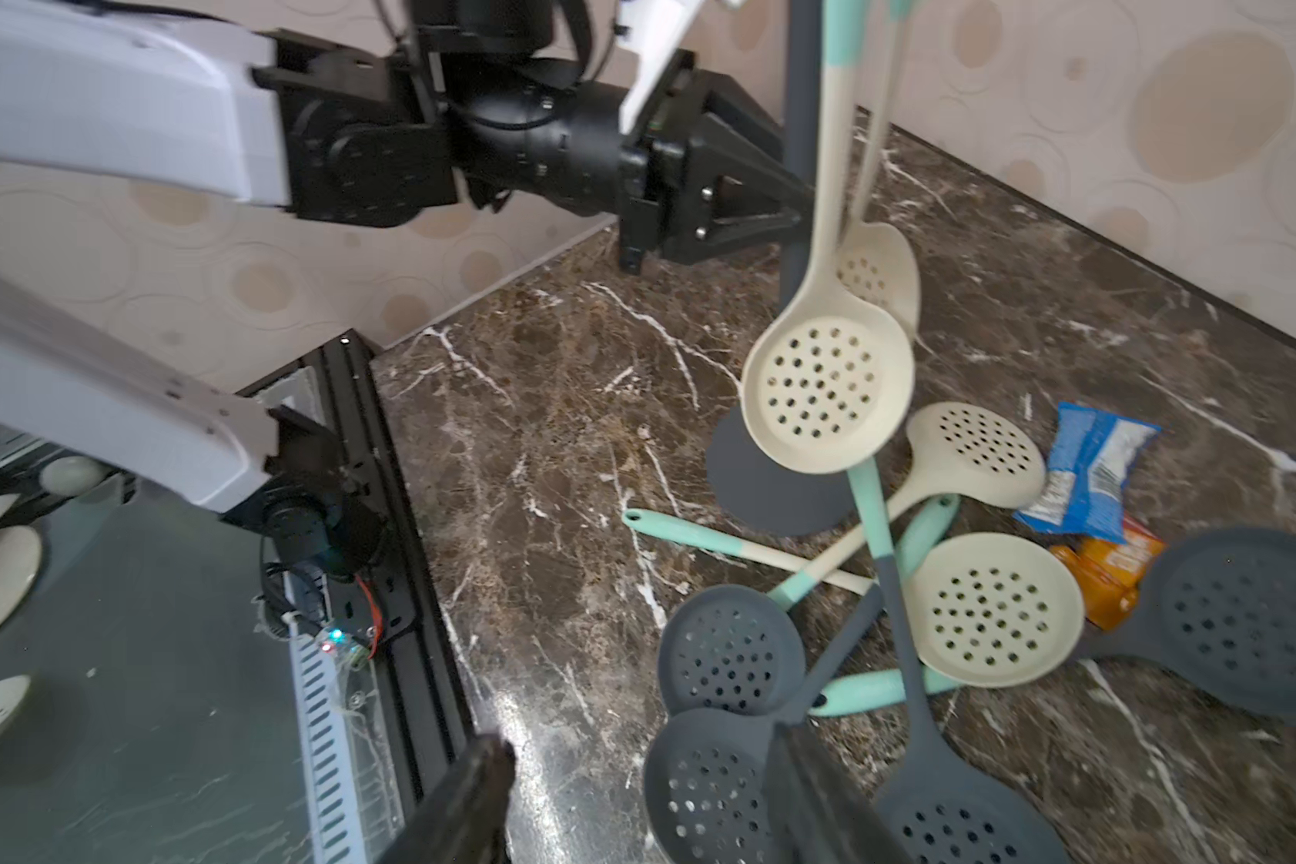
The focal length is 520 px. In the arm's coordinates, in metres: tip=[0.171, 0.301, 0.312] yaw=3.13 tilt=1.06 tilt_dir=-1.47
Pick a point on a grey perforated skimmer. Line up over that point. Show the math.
Grey perforated skimmer: at (708, 788)
Where the gripper would land: (725, 806)
Gap right in the picture ≈ -0.010 m
Gap up in the picture ≈ 0.008 m
Picture right, in the arm's axes = (cos(yaw), sin(yaw)) = (cos(3.13), sin(3.13)) = (-1.000, 0.012)
Picture up, in the arm's axes = (-sin(yaw), cos(yaw)) = (-0.012, -1.000)
Move = gap right × picture right + gap up × picture up = -0.010 × (-1.000, 0.012) + 0.008 × (-0.012, -1.000) = (0.010, -0.008) m
Target = tip + move = (0.171, 0.301) + (0.010, -0.008) = (0.181, 0.293) m
Distance to move = √(0.010² + (-0.008)²) = 0.013 m
Already lined up (within 0.02 m)? 0.013 < 0.02, so yes
